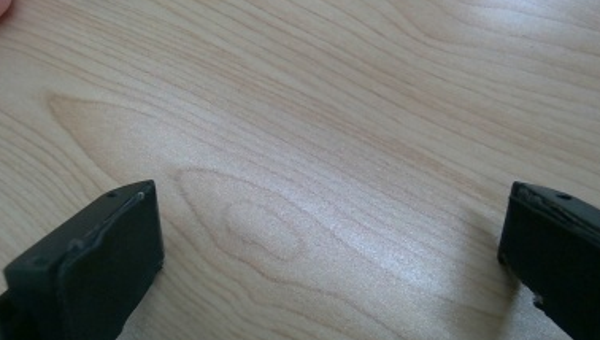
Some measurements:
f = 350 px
**I want to know how far the spot at pixel (589, 181) is from the camera. Use cm. Digits only.**
10.6

**I want to know how far the spot at pixel (35, 124) is from the camera. Use cm. Digits only.**
11.4

**I want to know how far the spot at pixel (267, 38) is from the camera. Use cm. Digits only.**
12.9

**I want to know how far the spot at pixel (465, 135) is from the camera. Use cm. Digits only.**
11.2

**I want to know how far the spot at pixel (150, 64) is from the camera. Use cm. Digits only.**
12.4

**I want to know how far the spot at pixel (486, 181) is from the camera. Use cm. Digits only.**
10.6

**quick q: the spot at pixel (324, 19) under 8 cm from the cam? True or false?**
false

